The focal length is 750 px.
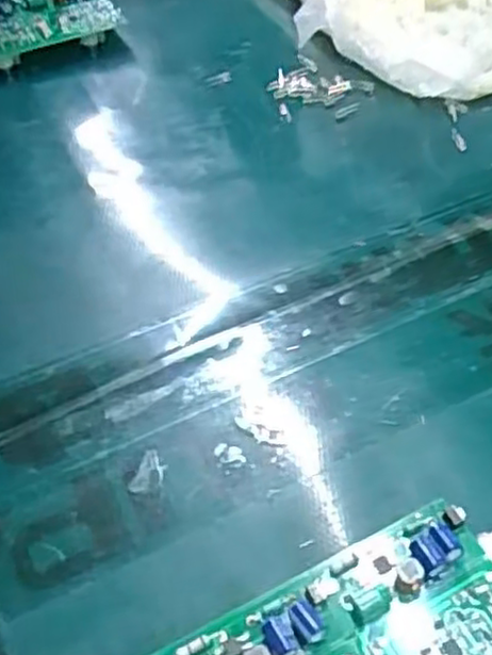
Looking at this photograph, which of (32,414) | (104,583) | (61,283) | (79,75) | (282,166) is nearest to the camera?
(104,583)

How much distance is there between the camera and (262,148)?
1.162 ft

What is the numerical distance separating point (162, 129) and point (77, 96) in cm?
4.9

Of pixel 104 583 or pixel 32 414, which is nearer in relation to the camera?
pixel 104 583

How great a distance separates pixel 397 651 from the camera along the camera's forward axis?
184 millimetres

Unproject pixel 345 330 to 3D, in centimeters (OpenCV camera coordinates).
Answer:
(3.7, 0.1, 27.5)

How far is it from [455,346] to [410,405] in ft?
0.106

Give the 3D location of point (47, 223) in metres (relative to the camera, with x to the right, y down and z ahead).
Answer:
(-0.081, -0.043, 0.327)

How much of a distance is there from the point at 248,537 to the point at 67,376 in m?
0.090

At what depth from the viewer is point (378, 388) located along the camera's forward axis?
0.256 meters

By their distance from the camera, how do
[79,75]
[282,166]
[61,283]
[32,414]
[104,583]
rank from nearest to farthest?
1. [104,583]
2. [32,414]
3. [61,283]
4. [282,166]
5. [79,75]

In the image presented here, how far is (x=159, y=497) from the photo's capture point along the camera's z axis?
0.236m

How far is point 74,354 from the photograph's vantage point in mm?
276

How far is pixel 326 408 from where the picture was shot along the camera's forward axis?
0.253 m

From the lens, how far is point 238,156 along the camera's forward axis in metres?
0.350

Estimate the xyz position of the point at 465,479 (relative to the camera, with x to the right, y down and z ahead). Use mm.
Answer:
(70, 49, 231)

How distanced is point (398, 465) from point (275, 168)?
161 millimetres

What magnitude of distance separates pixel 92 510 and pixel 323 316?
0.107 meters

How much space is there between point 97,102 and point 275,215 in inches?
4.53

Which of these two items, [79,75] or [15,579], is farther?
[79,75]

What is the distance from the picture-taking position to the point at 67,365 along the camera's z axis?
27.3cm

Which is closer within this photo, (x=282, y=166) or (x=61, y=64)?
(x=282, y=166)

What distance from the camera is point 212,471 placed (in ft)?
0.787
